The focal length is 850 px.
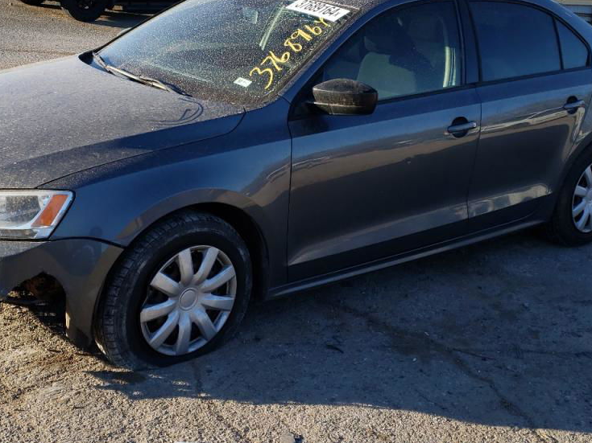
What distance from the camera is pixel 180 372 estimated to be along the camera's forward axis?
3761mm

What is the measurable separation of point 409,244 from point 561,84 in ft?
5.20

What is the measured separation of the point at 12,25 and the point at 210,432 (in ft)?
36.8

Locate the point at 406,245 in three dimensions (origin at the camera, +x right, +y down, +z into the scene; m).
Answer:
(0.59, 0.13, 4.62)

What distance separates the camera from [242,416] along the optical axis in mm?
3494

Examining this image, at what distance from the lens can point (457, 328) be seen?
448cm

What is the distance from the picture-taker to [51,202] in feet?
10.9

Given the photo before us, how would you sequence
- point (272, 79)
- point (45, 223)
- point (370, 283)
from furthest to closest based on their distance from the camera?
1. point (370, 283)
2. point (272, 79)
3. point (45, 223)

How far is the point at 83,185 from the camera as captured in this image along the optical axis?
3.36 metres

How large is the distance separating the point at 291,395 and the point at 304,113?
1.31 meters

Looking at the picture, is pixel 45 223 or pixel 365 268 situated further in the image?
pixel 365 268

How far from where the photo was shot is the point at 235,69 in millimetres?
4320

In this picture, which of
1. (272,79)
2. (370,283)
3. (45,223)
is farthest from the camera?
(370,283)

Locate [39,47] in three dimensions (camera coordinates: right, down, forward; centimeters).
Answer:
(-350, -237, 1137)

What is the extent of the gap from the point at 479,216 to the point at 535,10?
4.61 feet

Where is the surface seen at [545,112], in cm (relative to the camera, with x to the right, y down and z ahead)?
(150, -66, 515)

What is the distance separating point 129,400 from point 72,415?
245 millimetres

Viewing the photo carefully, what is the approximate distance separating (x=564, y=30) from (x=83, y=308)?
12.0 feet

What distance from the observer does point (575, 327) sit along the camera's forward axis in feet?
15.1

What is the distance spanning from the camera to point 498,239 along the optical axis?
5.85m

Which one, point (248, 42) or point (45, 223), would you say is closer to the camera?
point (45, 223)

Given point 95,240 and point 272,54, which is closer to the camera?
point 95,240

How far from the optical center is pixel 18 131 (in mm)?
3676
